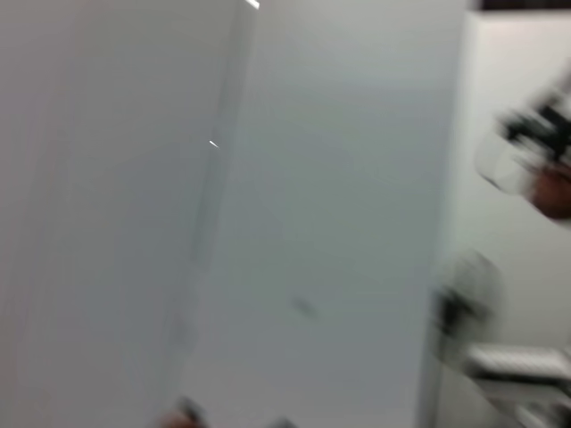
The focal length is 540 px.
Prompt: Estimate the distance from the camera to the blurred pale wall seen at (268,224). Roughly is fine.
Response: 88 cm

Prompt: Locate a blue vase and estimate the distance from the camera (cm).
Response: not visible

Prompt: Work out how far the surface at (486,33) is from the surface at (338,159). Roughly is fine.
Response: 105 cm

